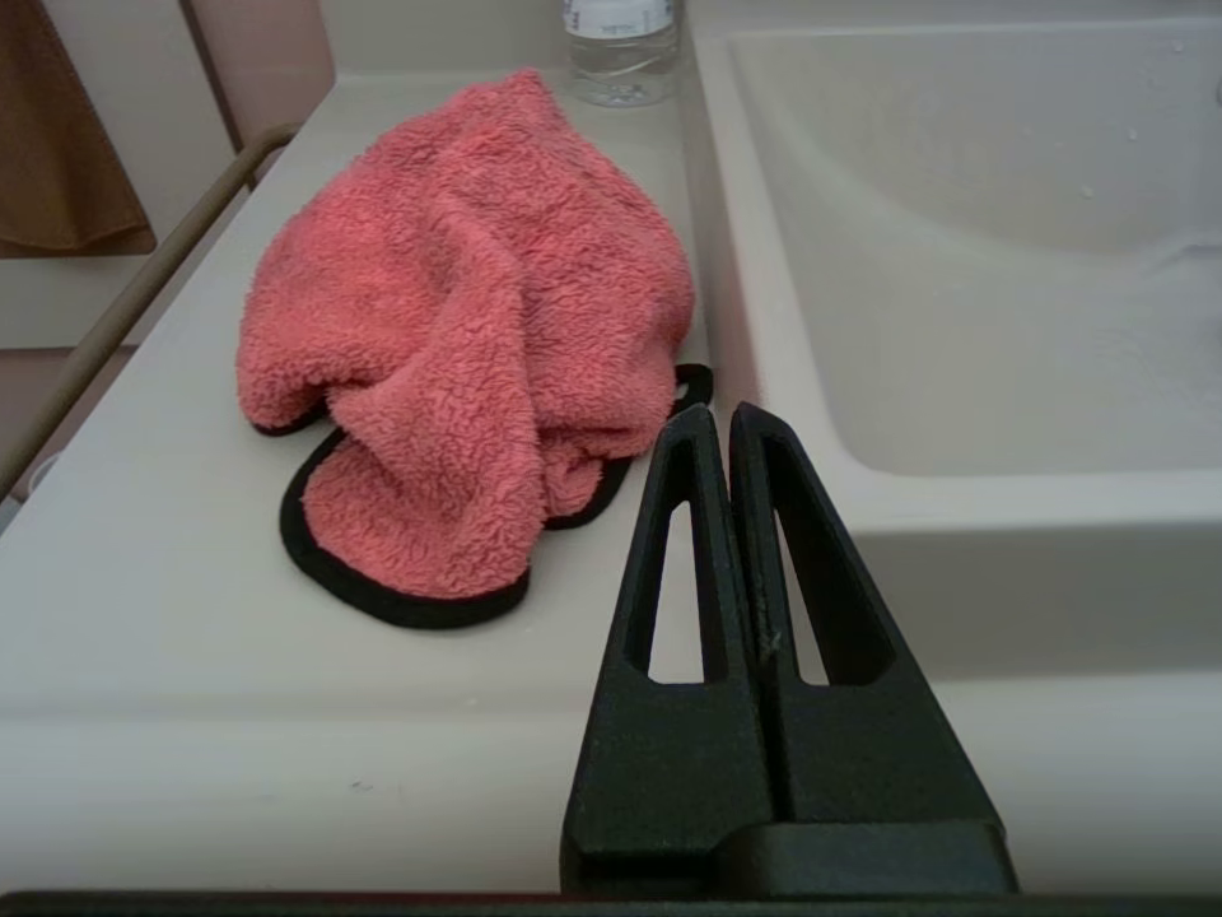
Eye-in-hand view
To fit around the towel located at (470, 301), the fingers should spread 6.0 inches.
